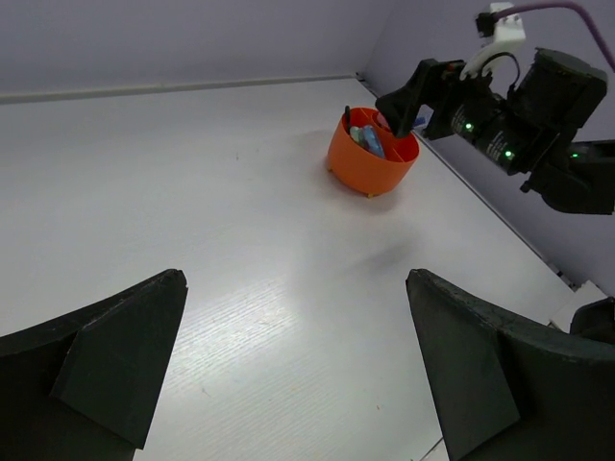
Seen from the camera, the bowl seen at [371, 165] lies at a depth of 60.5cm.
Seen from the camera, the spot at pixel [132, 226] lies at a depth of 47.8cm.
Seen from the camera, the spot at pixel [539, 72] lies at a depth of 34.1cm.
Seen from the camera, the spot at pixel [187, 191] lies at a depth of 54.4cm.
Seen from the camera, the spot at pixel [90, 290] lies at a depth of 41.2cm.
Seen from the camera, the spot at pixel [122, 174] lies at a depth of 52.3cm.
